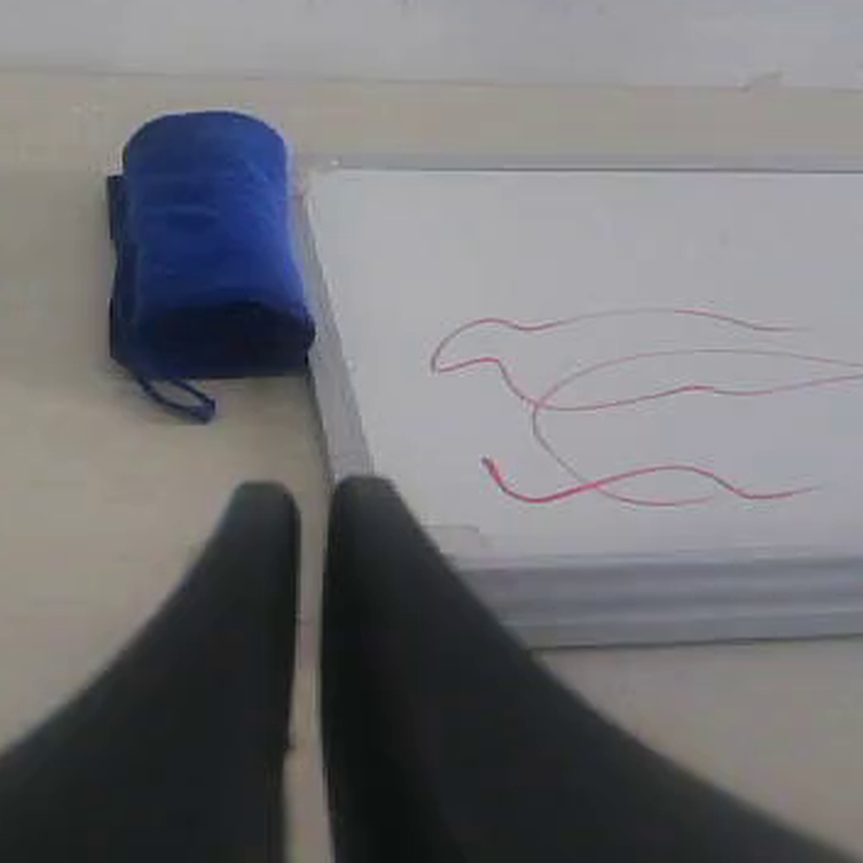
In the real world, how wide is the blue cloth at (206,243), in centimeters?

7.1 centimeters

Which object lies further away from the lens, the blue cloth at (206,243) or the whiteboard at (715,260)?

The whiteboard

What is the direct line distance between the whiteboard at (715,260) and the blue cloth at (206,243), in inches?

9.3 inches

